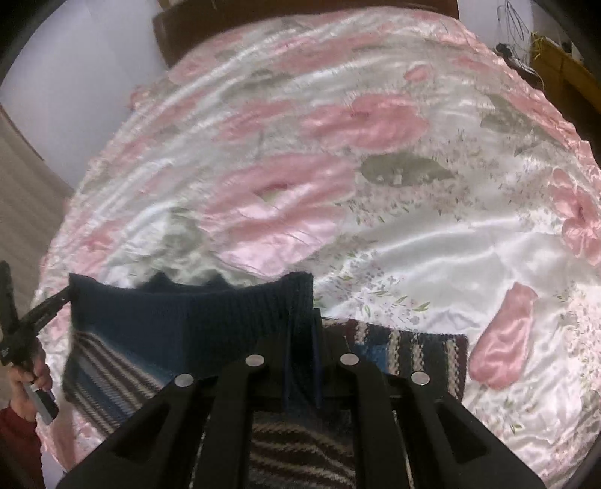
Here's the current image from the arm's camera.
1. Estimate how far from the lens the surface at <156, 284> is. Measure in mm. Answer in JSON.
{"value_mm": 275}
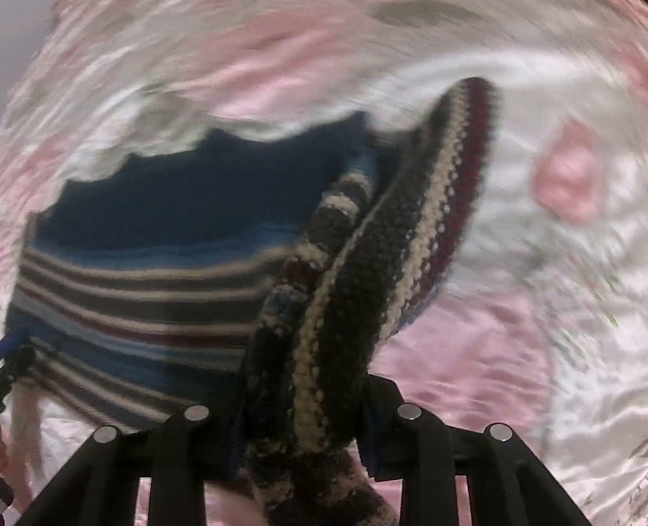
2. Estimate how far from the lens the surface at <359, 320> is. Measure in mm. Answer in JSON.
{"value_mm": 91}
